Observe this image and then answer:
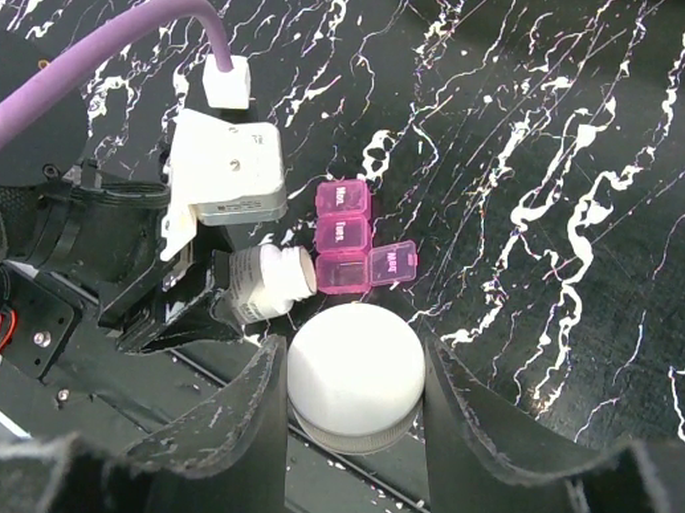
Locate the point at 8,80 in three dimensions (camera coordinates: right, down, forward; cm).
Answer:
(-11.2, -5.9, 18.1)

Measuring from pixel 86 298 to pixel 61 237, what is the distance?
9.76 inches

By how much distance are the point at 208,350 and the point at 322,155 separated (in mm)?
186

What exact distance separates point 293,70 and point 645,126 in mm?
292

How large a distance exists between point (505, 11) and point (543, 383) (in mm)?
299

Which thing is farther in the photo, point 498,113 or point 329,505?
point 498,113

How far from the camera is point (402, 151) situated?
41.9 cm

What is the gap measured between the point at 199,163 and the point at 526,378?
253 millimetres

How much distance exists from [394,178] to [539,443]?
34.9 centimetres

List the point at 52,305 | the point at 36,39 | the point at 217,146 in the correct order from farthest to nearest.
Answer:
the point at 36,39 > the point at 52,305 > the point at 217,146

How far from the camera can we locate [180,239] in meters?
0.248

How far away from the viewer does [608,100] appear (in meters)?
0.379

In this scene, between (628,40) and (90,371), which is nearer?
(628,40)

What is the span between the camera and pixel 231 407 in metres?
0.095

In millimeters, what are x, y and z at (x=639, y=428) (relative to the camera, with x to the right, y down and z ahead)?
(189, 110, 317)

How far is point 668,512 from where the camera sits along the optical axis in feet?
0.110

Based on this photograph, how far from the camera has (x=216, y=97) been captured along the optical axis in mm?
238

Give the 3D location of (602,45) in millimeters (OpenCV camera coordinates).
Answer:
(199, -162, 392)

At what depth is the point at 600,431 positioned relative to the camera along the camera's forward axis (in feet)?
1.060

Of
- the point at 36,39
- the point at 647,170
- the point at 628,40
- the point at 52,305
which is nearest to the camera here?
the point at 647,170

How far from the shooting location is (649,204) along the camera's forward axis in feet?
1.152

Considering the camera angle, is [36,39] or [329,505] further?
[36,39]

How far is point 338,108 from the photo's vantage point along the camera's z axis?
0.447 metres
